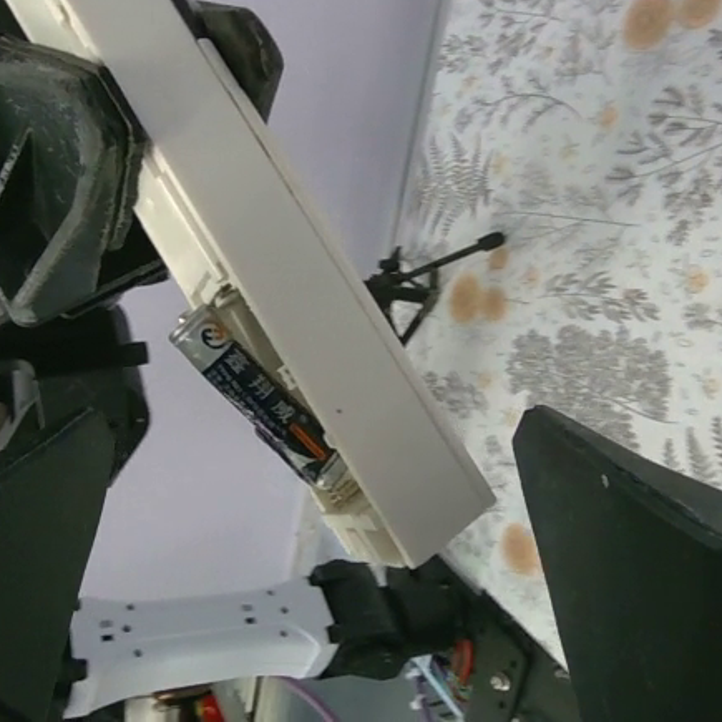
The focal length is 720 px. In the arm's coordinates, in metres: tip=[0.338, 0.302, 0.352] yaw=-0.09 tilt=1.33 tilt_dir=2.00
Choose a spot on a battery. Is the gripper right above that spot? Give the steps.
Battery: at (287, 427)
Going straight down, the gripper lands: right of the picture
Offset right in the picture ≈ 0.010 m (as if seen from straight overhead; perspective puts the point's pixel left of the landing spot)
Offset up in the picture ≈ -0.001 m
Picture right, in the arm's axes = (cos(yaw), sin(yaw)) = (cos(-0.09), sin(-0.09)) = (0.996, -0.090)
Picture up, in the arm's axes = (-sin(yaw), cos(yaw)) = (0.090, 0.996)
Move = offset right × picture right + offset up × picture up = 0.010 × (0.996, -0.090) + (-0.001) × (0.090, 0.996) = (0.010, -0.002) m
Goal = tip + move = (0.338, 0.302) + (0.010, -0.002) = (0.348, 0.300) m
Length of the move = √(0.010² + (-0.002)²) = 0.010 m
Lined up (within 0.02 m)? 0.010 < 0.02, so yes
